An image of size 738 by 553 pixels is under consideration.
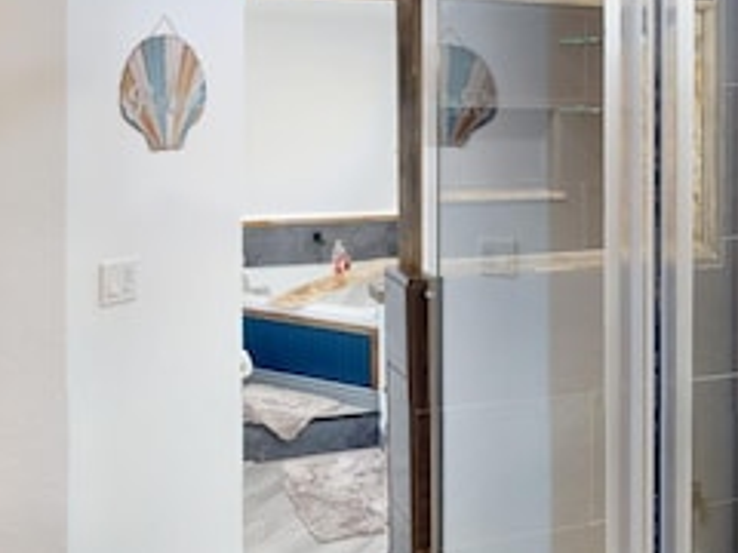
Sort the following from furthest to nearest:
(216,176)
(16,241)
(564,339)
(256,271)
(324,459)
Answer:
(256,271)
(324,459)
(216,176)
(16,241)
(564,339)

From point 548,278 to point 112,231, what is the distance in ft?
4.09

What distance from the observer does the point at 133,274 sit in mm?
2543

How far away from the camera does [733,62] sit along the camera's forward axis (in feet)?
5.90

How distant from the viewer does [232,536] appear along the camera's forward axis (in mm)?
2962

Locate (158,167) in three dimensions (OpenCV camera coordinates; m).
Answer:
(-0.59, -0.30, 2.62)

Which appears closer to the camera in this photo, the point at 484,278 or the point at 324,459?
the point at 484,278

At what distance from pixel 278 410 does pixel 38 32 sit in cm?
278

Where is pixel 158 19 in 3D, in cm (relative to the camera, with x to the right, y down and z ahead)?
(-58, -71, 260)

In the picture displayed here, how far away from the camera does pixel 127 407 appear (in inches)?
100.0

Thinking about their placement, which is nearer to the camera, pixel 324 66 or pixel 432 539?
pixel 432 539

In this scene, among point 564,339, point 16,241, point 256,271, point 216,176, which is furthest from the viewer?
point 256,271

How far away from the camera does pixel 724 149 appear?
1.74m

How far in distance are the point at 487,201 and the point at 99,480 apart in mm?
1307

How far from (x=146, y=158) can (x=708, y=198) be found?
1.57 meters

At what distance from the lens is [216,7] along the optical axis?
2.82 meters

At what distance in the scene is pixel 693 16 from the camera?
131 cm

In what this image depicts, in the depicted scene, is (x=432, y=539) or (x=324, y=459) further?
(x=324, y=459)

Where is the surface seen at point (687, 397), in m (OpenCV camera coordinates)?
(0.44, 0.17, 1.29)

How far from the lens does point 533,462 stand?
73.6 inches

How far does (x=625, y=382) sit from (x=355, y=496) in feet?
9.45

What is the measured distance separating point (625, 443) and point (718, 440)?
36 centimetres

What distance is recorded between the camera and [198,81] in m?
2.74
